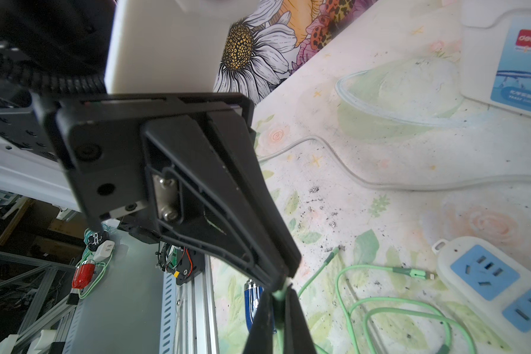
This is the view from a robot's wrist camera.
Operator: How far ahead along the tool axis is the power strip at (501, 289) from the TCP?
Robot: 5.5 cm.
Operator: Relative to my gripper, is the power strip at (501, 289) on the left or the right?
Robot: Right.
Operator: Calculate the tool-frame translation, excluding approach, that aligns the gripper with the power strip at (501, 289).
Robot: 19.1 cm to the right, 6.4 cm down.
